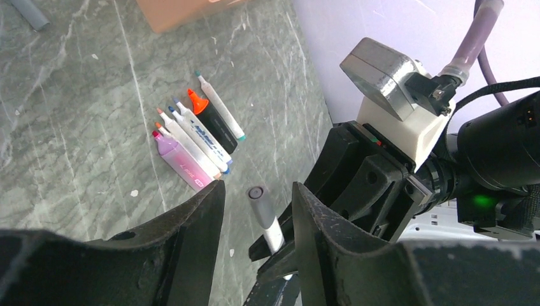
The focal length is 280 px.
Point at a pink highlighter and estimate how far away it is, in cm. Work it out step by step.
Pixel: (173, 153)
Opposite edges: (171, 167), (187, 151)
Span in pixels = sqrt((187 - 171)**2 + (167 - 151)**2) = 23 px
Real span ~ 2.4 cm
Depth = focal length * real span / span in pixels = 280 * 2.4 / 23 = 29.2 cm
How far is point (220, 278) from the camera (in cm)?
34.9
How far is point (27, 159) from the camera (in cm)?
20.3
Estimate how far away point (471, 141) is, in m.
0.195
